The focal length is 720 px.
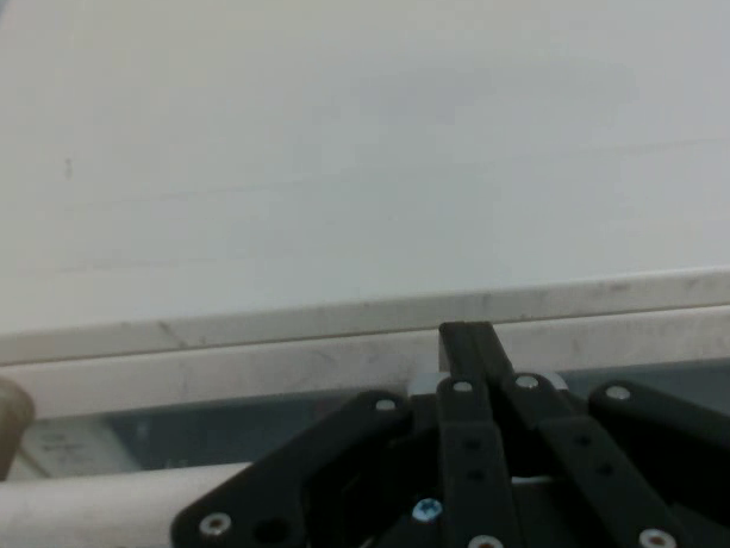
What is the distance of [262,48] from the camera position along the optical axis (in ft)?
1.02

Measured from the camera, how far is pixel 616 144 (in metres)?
0.25

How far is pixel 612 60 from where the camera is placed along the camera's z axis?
0.920 ft

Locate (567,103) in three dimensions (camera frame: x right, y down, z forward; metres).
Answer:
(0.074, -0.063, 0.266)

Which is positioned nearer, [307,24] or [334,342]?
[334,342]

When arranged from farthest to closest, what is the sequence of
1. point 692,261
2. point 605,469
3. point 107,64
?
1. point 107,64
2. point 692,261
3. point 605,469

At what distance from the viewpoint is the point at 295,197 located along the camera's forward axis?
0.25 metres

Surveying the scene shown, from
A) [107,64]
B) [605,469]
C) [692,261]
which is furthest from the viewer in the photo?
[107,64]

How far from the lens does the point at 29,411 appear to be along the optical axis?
9.28 inches

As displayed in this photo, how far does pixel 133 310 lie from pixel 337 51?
0.15m

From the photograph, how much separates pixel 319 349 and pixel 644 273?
10.0cm

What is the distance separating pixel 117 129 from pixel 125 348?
102mm

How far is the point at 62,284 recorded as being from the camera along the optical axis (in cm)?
23.2

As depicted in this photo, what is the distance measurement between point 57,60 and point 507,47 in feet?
0.64

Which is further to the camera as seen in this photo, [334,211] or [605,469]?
[334,211]

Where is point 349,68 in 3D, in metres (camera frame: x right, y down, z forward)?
(-0.006, -0.084, 0.295)

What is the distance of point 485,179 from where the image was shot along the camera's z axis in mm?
244

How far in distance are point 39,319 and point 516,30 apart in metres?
0.21

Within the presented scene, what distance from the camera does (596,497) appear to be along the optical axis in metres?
0.10

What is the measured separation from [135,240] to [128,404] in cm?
5.5

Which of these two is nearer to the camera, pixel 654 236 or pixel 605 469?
pixel 605 469

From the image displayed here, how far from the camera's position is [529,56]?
0.943ft

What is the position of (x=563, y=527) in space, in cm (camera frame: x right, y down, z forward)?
(3.0, 3.8, 10.9)
